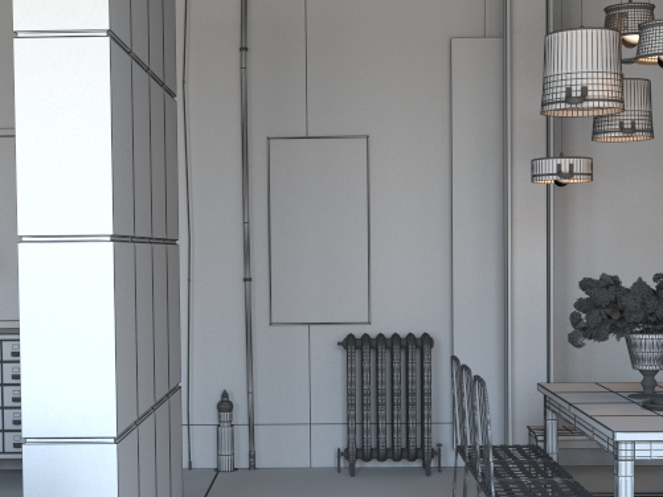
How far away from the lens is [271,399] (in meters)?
8.33

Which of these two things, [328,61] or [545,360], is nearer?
[545,360]

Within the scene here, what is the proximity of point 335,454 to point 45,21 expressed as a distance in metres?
4.48

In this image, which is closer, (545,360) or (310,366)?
(545,360)

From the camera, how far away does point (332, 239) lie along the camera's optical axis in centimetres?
832

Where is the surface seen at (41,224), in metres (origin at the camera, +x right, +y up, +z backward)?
(-1.17, 0.10, -4.71)

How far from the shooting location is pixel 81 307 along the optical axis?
4707mm

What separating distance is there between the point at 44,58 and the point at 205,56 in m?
3.69

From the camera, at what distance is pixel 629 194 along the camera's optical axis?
321 inches

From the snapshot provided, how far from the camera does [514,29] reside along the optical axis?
25.3 feet

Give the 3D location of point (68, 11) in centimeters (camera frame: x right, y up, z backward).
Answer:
(-105, 95, -471)

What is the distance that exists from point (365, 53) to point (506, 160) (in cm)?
136

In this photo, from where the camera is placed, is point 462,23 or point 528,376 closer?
point 528,376

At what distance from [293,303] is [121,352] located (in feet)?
11.6

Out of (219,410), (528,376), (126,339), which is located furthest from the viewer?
(219,410)

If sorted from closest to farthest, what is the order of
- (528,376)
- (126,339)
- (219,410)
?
(126,339) → (528,376) → (219,410)

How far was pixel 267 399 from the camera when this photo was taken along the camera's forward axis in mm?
8324

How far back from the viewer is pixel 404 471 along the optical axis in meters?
8.16

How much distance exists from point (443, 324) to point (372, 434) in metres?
0.93

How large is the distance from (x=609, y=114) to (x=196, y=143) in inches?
129

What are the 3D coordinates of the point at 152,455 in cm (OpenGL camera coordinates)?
(-87, -100, -563)

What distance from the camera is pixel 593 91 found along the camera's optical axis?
577 centimetres

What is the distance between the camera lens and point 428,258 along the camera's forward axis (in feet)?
27.3
